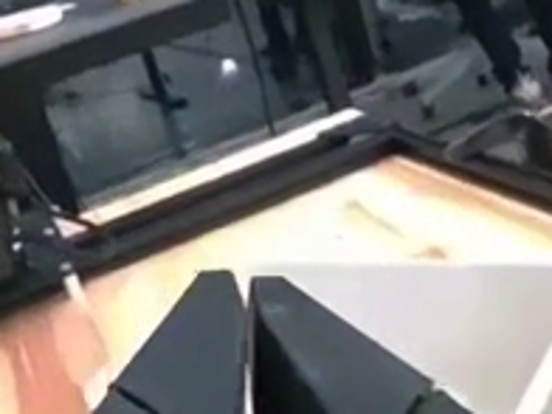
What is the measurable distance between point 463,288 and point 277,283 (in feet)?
1.130

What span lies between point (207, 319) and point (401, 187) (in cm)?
67.8

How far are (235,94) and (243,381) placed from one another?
140.84 inches

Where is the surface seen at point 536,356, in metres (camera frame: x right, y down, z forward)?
(0.114, 0.066, 0.428)

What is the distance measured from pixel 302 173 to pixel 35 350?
29.1cm

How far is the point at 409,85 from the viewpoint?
3.310m

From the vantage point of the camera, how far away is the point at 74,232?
821mm

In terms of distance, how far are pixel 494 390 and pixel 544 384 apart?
111mm

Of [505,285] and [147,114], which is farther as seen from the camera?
[147,114]

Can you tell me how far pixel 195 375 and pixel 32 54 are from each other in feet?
4.031

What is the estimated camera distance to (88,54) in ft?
4.167

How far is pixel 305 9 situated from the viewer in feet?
8.648

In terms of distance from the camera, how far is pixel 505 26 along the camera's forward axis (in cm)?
299.5

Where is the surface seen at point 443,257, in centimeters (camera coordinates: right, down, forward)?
(10.9, 3.2, 62.8)

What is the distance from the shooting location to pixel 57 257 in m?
0.763

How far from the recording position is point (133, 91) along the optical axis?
3877 millimetres

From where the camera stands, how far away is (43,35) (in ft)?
4.265

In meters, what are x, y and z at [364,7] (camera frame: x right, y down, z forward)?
(0.274, -0.640, 2.920)

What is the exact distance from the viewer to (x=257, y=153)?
934 mm
